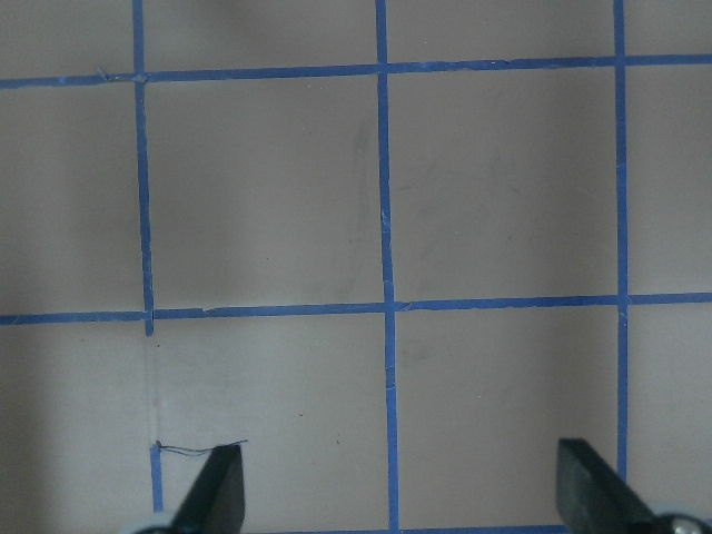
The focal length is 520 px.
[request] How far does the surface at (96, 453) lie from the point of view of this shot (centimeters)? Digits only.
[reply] 54.1
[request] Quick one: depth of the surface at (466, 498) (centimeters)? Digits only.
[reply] 54.1
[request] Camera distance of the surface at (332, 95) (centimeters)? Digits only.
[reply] 51.8
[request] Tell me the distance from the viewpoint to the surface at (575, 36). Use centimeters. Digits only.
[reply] 51.4
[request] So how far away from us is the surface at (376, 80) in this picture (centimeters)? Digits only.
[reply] 51.8
